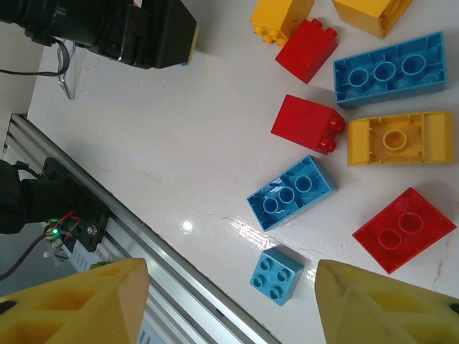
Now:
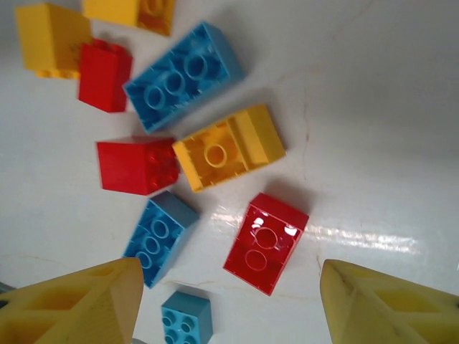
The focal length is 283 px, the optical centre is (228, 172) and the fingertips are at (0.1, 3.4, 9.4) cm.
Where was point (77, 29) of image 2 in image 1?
[304, 7]
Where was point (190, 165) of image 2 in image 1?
[366, 140]
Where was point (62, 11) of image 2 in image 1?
out of view
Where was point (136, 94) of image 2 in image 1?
[339, 70]
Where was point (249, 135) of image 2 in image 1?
[435, 134]
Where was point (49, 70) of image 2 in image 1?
[269, 28]
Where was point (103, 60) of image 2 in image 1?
[318, 37]
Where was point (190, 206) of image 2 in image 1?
[331, 178]
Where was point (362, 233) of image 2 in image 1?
out of view
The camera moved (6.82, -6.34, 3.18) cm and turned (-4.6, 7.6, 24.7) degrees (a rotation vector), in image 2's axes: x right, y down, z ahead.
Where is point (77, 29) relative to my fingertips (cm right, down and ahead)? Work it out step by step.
Same point in image 1: (304, 7)
Lens distortion: small
Without the rotation = (304, 7) rotated by (4.6, -7.6, -24.7) degrees = (186, -32)
Parallax in x = 186 - 77 = 109 px
Pixels from centre = 186 - 228 = -42 px
Depth = (focal length * move right - pixels from centre * move ahead) / parallax = (283 * 6.82 - (-42) * 3.18) / 109 = (1930.06 - (-133.56)) / 109 = 2063.62 / 109 = 18.9 cm
Right of the camera ≈ -10.2 cm
Down from the camera ≈ -9.7 cm
Offset = (right, down, depth) - fingertips = (-10.2, -9.7, 18.9) - (0.1, 3.4, 9.4) = (-10.3, -13.1, 9.5) cm
Between the fingers? no
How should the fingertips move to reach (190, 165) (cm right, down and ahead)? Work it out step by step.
Same point in image 1: (366, 140)
Lens distortion: small
Without the rotation = (366, 140) rotated by (4.6, -7.6, -24.7) degrees = (296, 74)
Parallax in x = 296 - 190 = 106 px
Pixels from centre = 296 - 228 = 68 px
Depth = (focal length * move right - pixels from centre * move ahead) / parallax = (283 * 6.82 - 68 * 3.18) / 106 = (1930.06 - 216.24) / 106 = 1713.82 / 106 = 16.2 cm
Right of the camera = (x - centre x) * depth / focal length = (190 - 228) * 16.2 / 283 = -2.2 cm
Down from the camera = (y - centre y) * depth / focal length = (165 - 172) * 16.2 / 283 = -0.4 cm
Offset = (right, down, depth) - fingertips = (-2.2, -0.4, 16.2) - (0.1, 3.4, 9.4) = (-2.3, -3.8, 6.8) cm
Between the fingers? no
